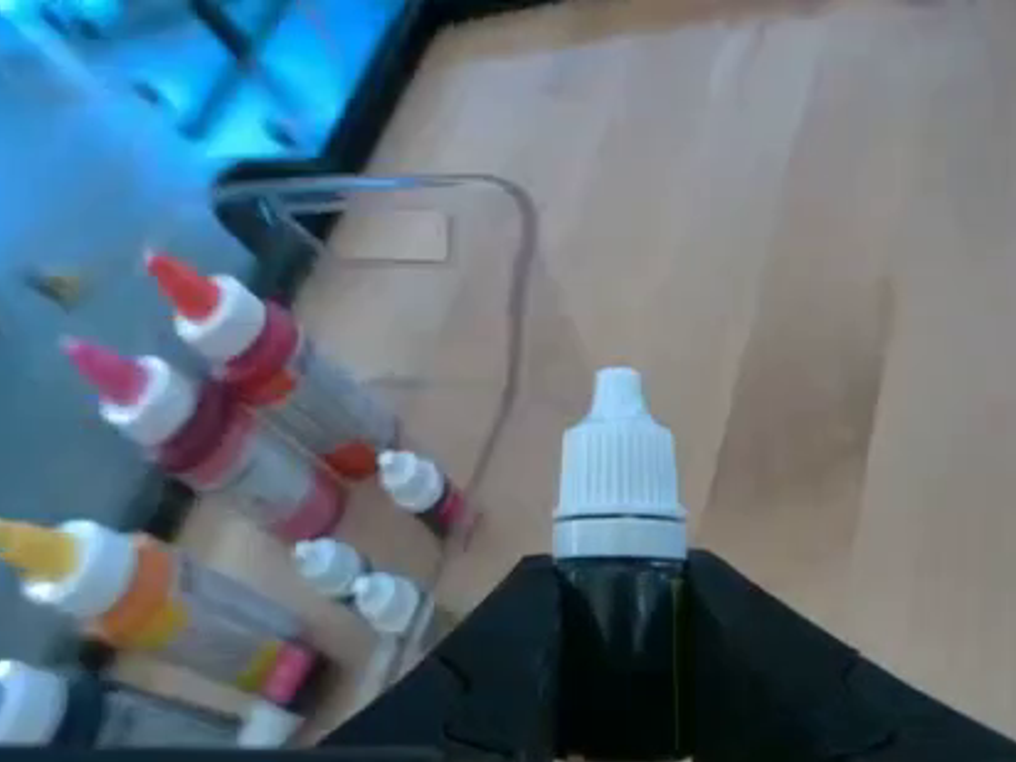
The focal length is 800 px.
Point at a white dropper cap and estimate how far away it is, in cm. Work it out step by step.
Location: (620, 509)
Edges: (562, 461), (673, 464)
Span in the image = √((673 − 562)² + (464 − 461)²) = 111 px
Actual span ≈ 1.4 cm
Depth = focal length × actual span / span in the image = 800 × 1.4 / 111 = 10.1 cm
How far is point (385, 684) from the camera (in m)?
0.288
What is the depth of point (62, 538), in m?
0.229
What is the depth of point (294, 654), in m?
0.277
